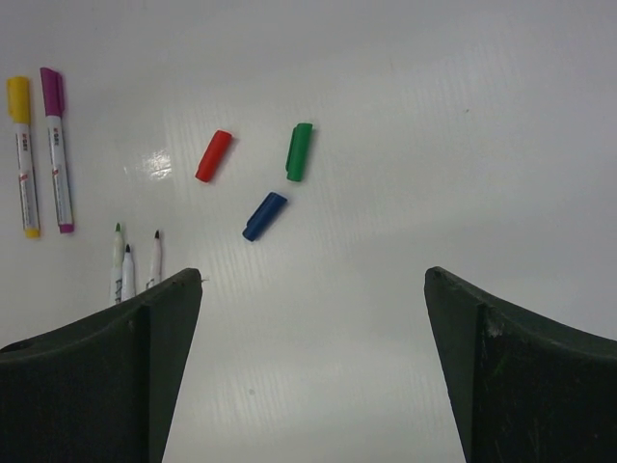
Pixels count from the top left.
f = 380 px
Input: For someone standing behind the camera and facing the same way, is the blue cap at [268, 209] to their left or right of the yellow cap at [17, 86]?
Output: Right
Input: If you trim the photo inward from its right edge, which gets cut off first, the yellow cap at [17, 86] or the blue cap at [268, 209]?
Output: The blue cap
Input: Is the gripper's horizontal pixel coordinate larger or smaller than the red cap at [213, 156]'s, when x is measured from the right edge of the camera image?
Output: Smaller
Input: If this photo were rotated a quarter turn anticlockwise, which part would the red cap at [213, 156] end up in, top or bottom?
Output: Bottom
